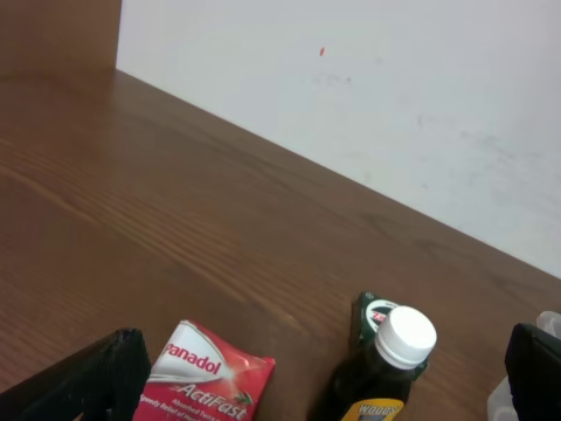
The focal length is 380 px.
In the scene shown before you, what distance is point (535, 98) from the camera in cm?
47.3

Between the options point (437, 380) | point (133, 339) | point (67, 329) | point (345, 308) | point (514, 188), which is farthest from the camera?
point (514, 188)

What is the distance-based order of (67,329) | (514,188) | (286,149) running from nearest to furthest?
(67,329), (514,188), (286,149)

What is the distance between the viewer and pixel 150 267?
1.113ft

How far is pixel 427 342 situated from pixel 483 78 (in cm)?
43.0

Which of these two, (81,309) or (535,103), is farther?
(535,103)

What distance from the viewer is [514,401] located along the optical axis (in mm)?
89

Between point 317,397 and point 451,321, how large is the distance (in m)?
0.197

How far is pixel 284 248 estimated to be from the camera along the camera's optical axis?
1.363 ft

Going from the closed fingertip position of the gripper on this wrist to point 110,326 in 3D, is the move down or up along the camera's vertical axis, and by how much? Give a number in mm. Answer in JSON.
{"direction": "down", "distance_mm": 49}

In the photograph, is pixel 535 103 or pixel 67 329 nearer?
pixel 67 329

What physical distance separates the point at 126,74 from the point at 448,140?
563 millimetres

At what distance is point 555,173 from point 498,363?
0.986 ft

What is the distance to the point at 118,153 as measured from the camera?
0.476 m

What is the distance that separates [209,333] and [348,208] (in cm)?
32.7

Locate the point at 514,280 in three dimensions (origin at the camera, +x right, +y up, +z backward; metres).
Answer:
(0.334, -0.099, -0.508)

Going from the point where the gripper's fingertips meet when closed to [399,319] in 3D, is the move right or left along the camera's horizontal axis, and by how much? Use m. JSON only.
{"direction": "right", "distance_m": 0.057}

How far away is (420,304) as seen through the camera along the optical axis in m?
0.402

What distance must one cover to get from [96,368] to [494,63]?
0.560 m

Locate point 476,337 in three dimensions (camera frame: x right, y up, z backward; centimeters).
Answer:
(20.8, -13.5, -38.1)

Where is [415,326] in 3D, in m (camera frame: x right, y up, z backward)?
(0.075, -0.065, -0.204)

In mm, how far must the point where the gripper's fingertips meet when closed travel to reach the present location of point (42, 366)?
224

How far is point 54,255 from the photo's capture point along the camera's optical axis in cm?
32.1

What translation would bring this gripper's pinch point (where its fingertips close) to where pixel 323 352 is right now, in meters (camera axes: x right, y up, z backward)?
(0.027, -0.084, -0.218)

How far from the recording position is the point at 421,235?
53.4 cm

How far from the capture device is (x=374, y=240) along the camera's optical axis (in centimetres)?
48.4

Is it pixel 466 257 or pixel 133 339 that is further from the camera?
pixel 466 257
